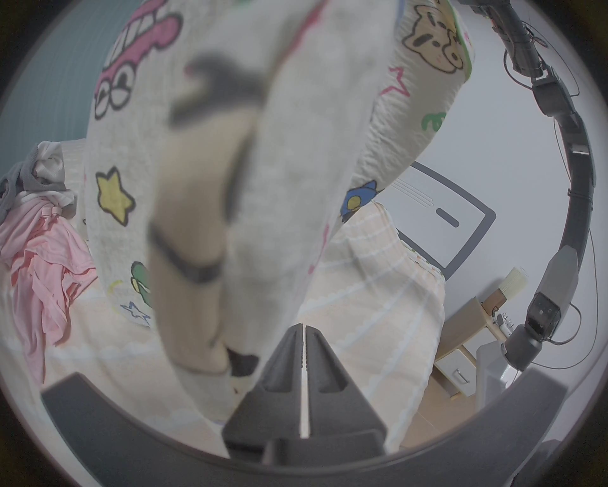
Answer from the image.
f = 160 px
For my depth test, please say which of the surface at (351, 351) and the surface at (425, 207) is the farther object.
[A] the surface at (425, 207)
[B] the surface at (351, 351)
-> A
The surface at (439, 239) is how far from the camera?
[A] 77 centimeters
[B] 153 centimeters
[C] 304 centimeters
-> A
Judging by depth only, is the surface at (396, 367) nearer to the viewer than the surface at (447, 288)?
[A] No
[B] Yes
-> B
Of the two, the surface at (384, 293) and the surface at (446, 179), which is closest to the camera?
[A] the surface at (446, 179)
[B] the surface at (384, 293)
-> B
